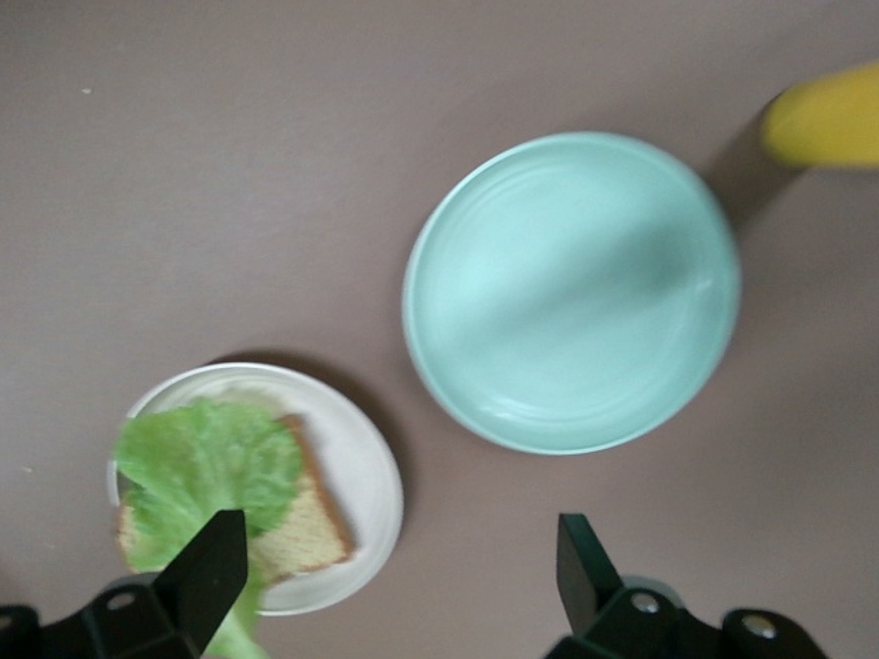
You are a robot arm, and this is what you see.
The side offset from the fingertips to the mint-green plate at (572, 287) works out to 9.4 centimetres to the right.
The arm's lateral step to align the jaws with the yellow squeeze bottle is 20.2 centimetres to the right.
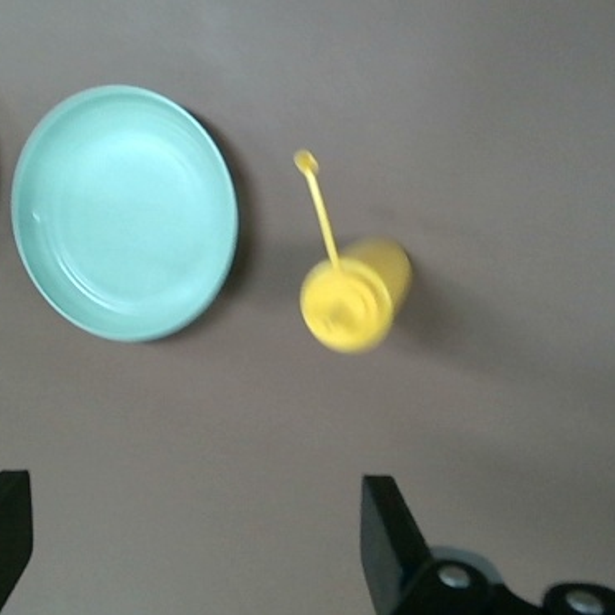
The side offset from the fingertips to the plate at (124, 193) works out to 8.3 centimetres to the left.
